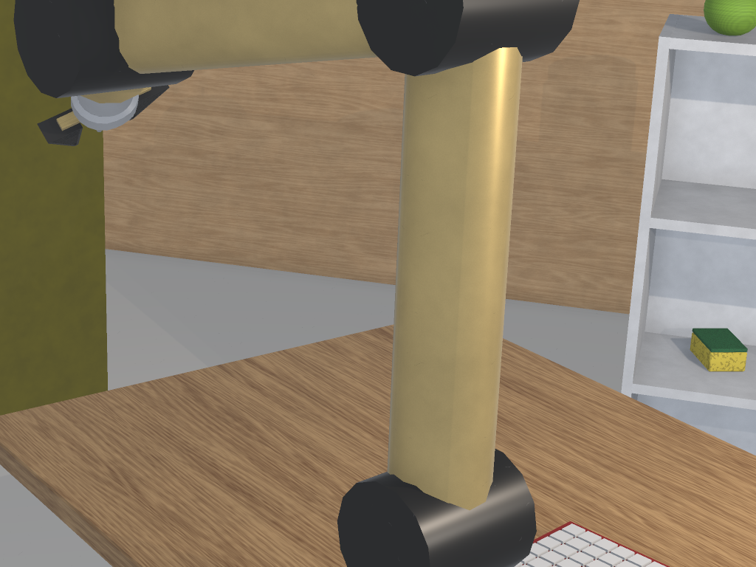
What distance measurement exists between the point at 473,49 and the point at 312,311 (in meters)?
3.018

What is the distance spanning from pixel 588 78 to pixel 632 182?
12.22 inches

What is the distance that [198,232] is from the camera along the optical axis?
14.259 feet

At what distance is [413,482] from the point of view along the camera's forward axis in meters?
1.125

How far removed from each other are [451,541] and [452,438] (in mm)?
80

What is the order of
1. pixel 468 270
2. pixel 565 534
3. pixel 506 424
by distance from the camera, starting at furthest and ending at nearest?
pixel 506 424 → pixel 565 534 → pixel 468 270

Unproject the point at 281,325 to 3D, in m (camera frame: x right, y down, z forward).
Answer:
(-0.258, 0.114, 3.883)

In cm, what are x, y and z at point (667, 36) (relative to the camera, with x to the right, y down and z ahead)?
(40.5, -34.6, 203.4)

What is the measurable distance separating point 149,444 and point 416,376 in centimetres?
55.7

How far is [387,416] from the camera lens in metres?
1.665

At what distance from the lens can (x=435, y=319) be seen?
1.076 m

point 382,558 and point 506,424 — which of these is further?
point 506,424

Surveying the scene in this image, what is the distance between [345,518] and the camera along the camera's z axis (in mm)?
1168

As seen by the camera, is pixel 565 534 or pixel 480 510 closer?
pixel 480 510

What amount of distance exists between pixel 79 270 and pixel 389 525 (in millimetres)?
2156

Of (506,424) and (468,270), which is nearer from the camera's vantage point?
(468,270)

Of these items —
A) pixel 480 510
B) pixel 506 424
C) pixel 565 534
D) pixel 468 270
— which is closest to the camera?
pixel 468 270

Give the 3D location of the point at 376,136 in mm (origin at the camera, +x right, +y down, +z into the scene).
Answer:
(-5, -416, 4116)

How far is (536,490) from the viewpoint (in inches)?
59.27

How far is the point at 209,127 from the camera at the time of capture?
4.234 metres

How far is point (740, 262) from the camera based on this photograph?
7.672 ft

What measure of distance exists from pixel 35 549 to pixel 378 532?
1.730 metres

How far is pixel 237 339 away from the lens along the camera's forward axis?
3.772 meters
